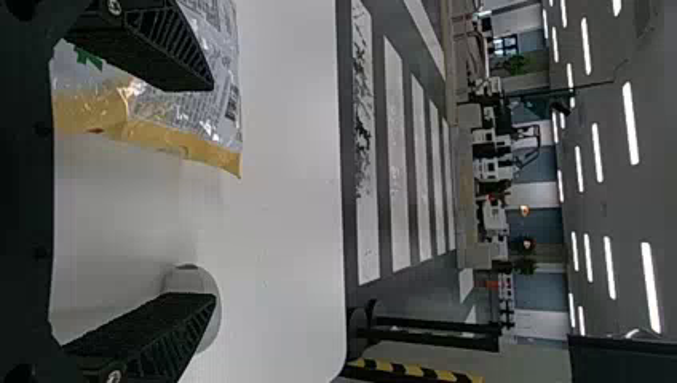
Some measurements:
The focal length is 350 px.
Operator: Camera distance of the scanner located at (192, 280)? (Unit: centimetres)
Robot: 29.4
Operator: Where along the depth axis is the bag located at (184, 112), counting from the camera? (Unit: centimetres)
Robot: 27.5
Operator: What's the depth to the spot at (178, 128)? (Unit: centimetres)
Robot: 27.4
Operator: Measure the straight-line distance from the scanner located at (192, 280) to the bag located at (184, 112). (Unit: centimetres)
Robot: 14.0
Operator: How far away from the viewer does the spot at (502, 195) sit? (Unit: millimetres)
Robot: 9035
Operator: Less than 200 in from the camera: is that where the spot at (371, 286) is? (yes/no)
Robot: Yes.
